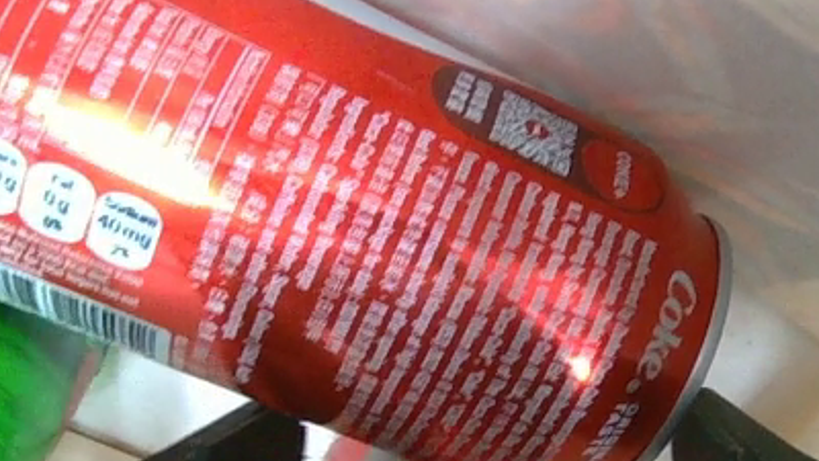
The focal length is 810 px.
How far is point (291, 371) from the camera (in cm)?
10.7
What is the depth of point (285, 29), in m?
0.101
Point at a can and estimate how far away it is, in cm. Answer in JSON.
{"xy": [154, 140], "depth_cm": 9.5}
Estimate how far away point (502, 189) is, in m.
0.105
